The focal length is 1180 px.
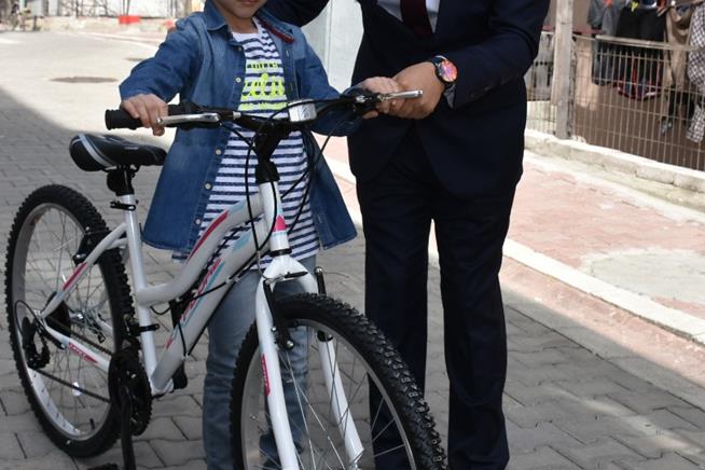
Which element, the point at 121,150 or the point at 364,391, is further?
the point at 121,150

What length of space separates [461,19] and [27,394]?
2083 mm

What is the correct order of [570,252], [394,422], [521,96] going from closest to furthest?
1. [394,422]
2. [521,96]
3. [570,252]

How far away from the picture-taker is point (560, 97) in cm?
997

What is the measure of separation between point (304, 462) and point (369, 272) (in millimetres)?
730

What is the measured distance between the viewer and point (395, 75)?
3061 millimetres

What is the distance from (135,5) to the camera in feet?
133

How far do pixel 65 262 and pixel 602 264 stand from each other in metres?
3.58

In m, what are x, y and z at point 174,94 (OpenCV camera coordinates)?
(-0.48, -0.38, 3.16)

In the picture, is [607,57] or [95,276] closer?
[95,276]

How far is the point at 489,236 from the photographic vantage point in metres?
3.24

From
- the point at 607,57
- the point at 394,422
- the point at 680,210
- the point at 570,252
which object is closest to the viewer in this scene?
the point at 394,422

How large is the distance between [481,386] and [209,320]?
2.53 ft

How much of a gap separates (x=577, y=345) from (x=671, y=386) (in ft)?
1.92

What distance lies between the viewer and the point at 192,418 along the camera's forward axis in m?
4.26

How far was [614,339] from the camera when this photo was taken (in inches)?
212

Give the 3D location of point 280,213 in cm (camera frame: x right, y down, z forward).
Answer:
(-17, -5, 287)

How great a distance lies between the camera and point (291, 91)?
132 inches

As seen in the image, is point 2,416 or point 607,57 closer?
point 2,416

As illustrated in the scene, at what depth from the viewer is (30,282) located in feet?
13.5

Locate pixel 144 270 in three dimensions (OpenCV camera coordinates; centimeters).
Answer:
(-60, 10, 342)

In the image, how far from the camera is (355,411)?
107 inches

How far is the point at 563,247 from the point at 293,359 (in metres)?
4.38
